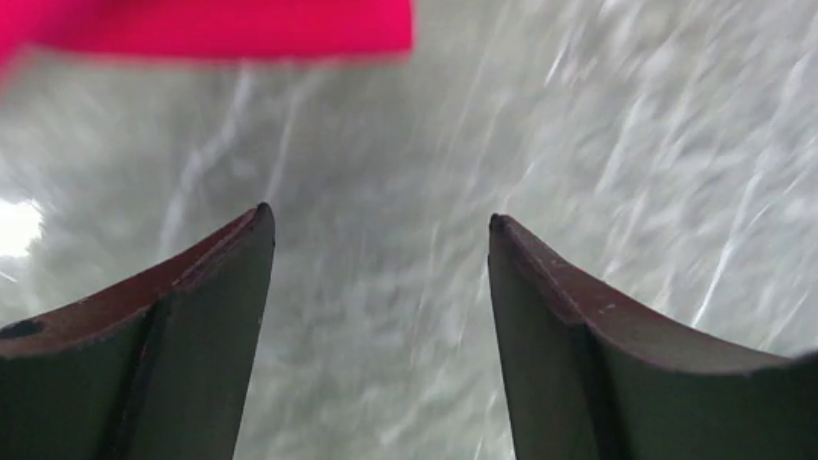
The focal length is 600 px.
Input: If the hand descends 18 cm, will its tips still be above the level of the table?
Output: no
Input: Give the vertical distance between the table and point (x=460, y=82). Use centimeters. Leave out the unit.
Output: 0.0
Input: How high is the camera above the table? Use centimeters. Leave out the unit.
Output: 21.4
